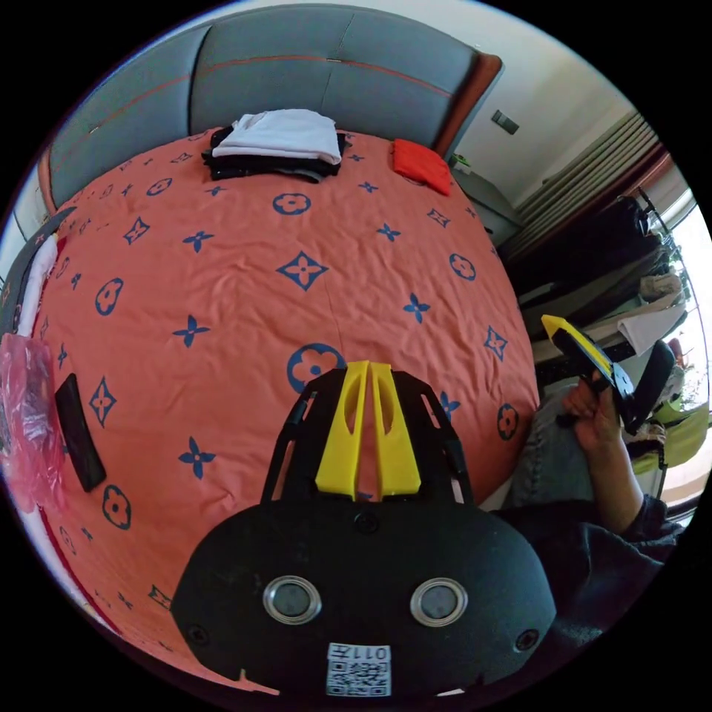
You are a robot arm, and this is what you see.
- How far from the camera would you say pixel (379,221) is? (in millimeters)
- ~336 millimeters
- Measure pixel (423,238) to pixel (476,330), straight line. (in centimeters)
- ~20.4 centimeters
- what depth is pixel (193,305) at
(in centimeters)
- ~20.9 centimeters
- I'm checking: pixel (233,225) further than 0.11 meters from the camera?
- yes
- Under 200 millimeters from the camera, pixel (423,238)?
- no
